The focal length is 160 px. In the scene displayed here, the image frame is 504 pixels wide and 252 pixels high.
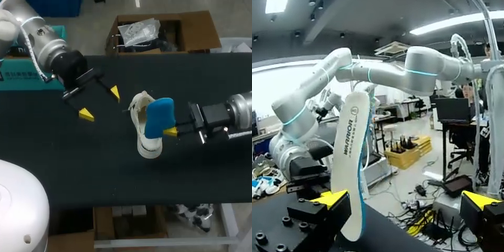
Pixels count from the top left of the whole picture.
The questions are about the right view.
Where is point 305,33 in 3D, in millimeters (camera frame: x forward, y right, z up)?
(3318, -2023, 2432)

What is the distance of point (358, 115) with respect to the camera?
21.0cm

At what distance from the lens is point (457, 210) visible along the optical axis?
0.83 meters

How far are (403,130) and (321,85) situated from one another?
425.2 centimetres

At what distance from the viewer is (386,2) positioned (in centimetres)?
277.2

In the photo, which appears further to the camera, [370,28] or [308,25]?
[370,28]

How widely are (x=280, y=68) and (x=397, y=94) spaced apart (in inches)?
175.95

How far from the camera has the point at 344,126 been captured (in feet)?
0.75

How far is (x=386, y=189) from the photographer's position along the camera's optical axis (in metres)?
1.81

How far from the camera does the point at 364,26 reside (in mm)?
3983

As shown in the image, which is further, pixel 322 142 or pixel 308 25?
pixel 308 25

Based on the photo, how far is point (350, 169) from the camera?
0.21 metres

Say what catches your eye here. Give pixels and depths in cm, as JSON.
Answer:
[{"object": "insole", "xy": [351, 164], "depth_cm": 21.2}]

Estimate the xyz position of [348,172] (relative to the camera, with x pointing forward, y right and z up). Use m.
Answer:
(0.216, -0.044, -0.065)

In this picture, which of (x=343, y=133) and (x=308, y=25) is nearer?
(x=343, y=133)

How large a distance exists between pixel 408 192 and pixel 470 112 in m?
1.11

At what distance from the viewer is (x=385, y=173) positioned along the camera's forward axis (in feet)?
6.53

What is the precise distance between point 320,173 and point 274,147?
224 millimetres
